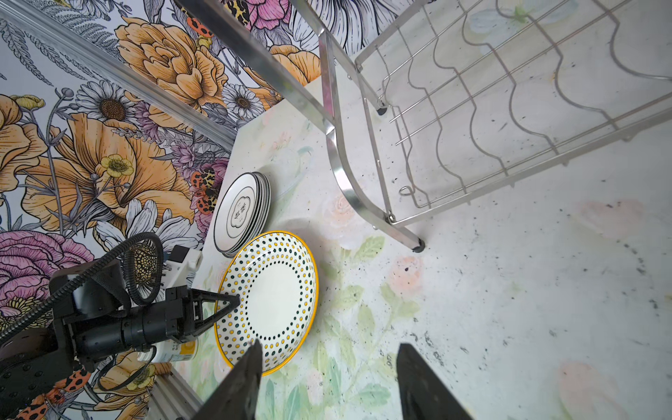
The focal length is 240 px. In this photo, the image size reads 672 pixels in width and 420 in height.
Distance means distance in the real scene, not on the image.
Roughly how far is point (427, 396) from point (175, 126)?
0.919 metres

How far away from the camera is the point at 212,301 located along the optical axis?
39.1 cm

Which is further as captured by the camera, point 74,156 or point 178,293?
point 74,156

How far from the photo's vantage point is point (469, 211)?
0.849 feet

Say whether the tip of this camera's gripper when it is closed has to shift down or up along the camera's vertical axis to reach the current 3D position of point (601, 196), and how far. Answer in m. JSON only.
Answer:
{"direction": "up", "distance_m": 0.071}

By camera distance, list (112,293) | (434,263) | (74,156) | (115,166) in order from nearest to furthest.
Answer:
1. (434,263)
2. (112,293)
3. (74,156)
4. (115,166)

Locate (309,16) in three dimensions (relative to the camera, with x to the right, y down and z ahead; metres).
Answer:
(-0.022, -0.222, 0.270)

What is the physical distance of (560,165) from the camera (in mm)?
219

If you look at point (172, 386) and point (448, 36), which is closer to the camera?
point (448, 36)

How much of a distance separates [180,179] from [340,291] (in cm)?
67.6

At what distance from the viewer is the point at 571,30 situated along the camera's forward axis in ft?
0.810

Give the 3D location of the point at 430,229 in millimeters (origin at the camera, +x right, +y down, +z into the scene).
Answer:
(121, 8, 281)

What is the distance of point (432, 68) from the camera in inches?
13.74

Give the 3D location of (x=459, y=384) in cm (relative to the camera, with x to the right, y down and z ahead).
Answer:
(12.3, 14.2, 22.1)

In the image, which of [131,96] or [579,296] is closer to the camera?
[579,296]

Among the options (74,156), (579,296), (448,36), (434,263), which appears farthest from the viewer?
(74,156)

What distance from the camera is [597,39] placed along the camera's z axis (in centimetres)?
23.0

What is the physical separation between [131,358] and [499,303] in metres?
0.847

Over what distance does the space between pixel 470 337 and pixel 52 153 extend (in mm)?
889

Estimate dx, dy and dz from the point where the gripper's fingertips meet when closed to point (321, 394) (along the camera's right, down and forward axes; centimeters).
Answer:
(-0.9, 16.3, 21.7)

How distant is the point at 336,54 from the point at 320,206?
0.215 m

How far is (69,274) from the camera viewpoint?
0.289 metres

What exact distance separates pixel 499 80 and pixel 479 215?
157 mm

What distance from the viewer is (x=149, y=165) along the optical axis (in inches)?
27.20

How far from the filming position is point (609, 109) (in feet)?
0.687

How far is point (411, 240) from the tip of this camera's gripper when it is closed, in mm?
194

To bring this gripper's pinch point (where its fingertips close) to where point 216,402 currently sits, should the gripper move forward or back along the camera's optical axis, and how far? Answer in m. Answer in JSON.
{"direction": "back", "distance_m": 0.031}
